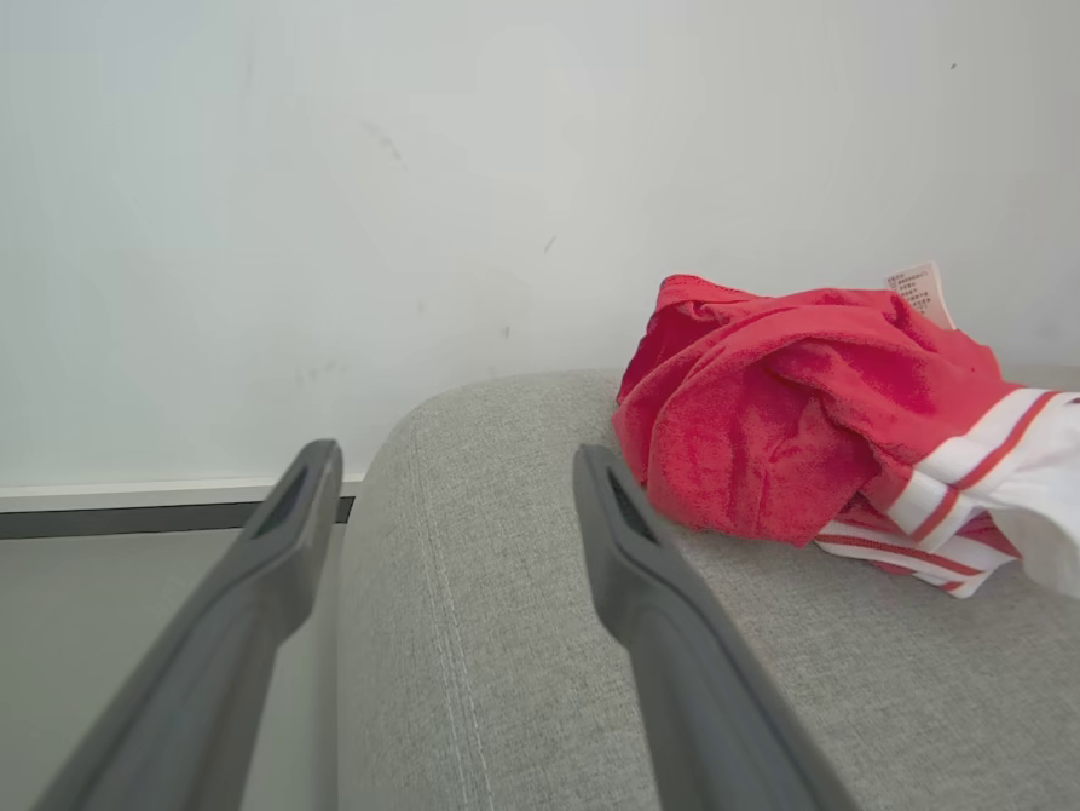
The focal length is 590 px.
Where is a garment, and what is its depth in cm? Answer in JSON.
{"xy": [824, 421], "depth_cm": 19.1}
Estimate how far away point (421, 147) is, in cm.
49.9
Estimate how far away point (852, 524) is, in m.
0.21
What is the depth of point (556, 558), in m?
0.24
